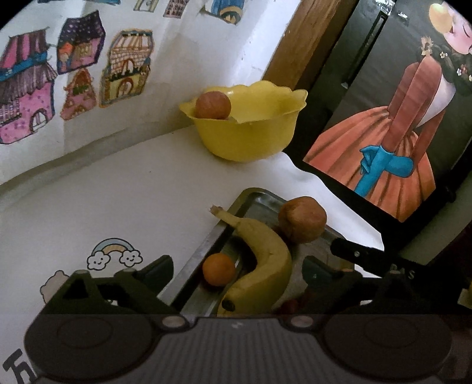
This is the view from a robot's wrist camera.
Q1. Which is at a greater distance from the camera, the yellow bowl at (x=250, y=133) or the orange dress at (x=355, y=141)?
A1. The orange dress is further away.

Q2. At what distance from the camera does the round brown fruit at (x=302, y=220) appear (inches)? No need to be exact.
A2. That's 10 inches.

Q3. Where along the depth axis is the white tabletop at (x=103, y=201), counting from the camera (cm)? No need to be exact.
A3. I'd say 22 centimetres.

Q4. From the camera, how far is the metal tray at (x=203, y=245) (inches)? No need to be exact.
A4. Looks like 9 inches.

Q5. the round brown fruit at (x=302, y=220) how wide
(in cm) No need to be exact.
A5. About 6 centimetres, judging by the image.

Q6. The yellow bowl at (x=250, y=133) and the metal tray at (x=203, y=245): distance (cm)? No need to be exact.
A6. About 17 centimetres, straight-line.

